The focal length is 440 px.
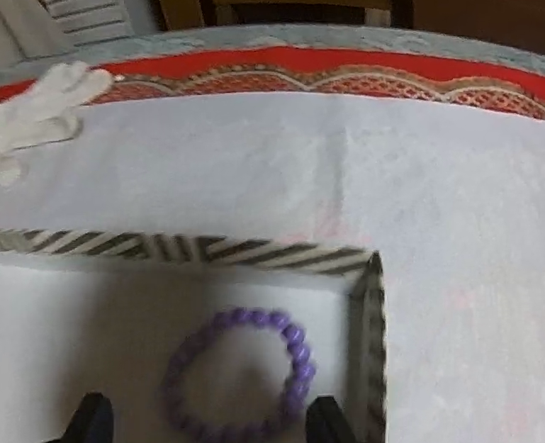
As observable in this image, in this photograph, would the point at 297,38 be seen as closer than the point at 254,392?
No

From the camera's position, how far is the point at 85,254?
0.702ft

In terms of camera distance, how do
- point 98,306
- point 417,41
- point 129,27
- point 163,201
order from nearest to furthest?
point 98,306 < point 163,201 < point 417,41 < point 129,27

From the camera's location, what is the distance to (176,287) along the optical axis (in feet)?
0.711

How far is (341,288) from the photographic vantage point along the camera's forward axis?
20.3 centimetres

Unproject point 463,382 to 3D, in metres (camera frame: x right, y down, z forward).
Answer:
(0.092, 0.070, 0.180)

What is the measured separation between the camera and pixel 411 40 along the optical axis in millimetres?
376

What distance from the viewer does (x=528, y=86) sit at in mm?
327

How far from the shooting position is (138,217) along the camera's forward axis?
10.03 inches

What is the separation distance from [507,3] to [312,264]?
708mm

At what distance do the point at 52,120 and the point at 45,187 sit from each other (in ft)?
0.251

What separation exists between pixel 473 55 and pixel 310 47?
0.154 metres

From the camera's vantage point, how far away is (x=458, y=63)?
0.348 metres

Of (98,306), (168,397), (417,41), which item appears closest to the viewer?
(168,397)

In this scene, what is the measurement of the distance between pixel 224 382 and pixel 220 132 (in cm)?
17.8

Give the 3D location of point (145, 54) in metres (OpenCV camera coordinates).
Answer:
(-0.117, -0.167, 0.392)

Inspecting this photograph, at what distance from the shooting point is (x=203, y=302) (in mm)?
210

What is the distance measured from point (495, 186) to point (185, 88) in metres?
0.245

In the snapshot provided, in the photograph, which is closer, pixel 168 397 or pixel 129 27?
pixel 168 397

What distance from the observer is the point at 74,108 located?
332 mm

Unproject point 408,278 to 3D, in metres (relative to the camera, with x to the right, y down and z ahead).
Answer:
(0.071, 0.027, 0.217)

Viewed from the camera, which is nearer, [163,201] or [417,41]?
[163,201]

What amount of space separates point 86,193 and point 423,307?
221 millimetres
